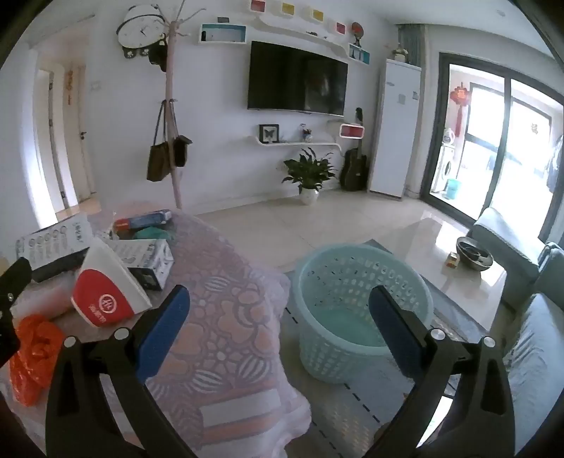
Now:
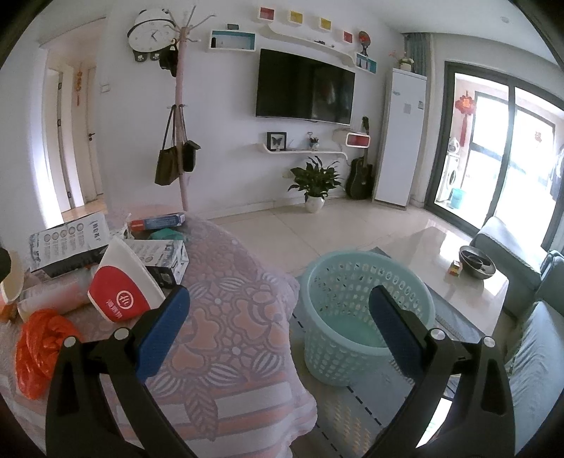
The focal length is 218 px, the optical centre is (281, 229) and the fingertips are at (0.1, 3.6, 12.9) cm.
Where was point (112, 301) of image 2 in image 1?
[94, 306]
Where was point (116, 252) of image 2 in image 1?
[97, 255]
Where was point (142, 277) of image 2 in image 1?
[123, 279]
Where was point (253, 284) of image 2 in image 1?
[240, 284]
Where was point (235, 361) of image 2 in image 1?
[220, 367]
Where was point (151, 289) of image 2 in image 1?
[133, 292]
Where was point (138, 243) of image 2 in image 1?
[121, 244]
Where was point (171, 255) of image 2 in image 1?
[153, 255]
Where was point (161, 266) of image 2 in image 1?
[143, 267]
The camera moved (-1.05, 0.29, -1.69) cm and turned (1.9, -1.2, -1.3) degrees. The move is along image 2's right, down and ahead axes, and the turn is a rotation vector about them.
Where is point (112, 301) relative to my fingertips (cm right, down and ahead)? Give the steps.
In image 1: (94, 306)
Lens distortion: too large to triangulate
Depth ≈ 16.7 cm
Right of the camera ≈ -17.9 cm
Down from the camera ≈ 7.6 cm
From the fingertips = (right, down, depth) - fingertips = (-17.9, 7.6, 16.7) - (0.1, 3.6, 12.9) = (-18.0, 4.0, 3.8) cm
Between the fingers? no
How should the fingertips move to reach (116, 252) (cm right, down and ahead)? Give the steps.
In image 1: (97, 255)
Lens distortion: too large to triangulate
Depth ≈ 18.6 cm
Right of the camera ≈ -18.1 cm
Down from the camera ≈ 2.6 cm
From the fingertips = (right, down, depth) - fingertips = (-18.1, 2.6, 18.6) - (0.1, 3.6, 12.9) = (-18.2, -1.0, 5.7) cm
Between the fingers? no
